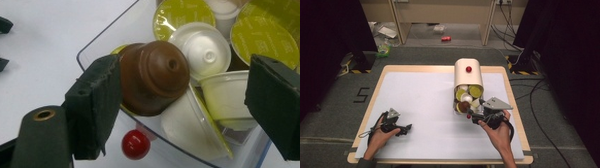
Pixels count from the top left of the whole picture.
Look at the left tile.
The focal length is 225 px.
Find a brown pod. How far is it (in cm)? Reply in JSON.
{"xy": [155, 77], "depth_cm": 12.8}
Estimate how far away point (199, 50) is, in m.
0.151
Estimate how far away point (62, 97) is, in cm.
28.8
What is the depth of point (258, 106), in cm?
8.8
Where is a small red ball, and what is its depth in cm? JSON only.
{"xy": [135, 144], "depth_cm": 12.8}
